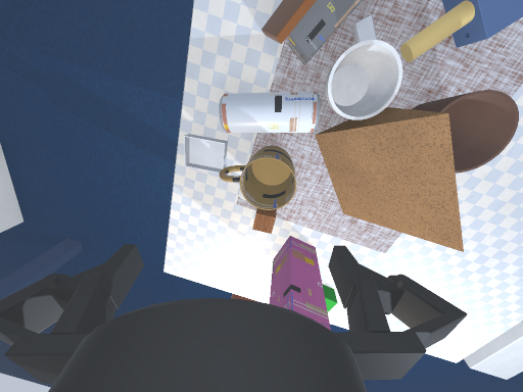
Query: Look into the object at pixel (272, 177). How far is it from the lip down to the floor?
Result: 8.2 centimetres
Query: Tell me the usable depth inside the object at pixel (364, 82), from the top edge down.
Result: 6.3 centimetres
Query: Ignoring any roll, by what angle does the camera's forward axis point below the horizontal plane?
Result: 63°
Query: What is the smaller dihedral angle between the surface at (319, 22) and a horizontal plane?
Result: 0°
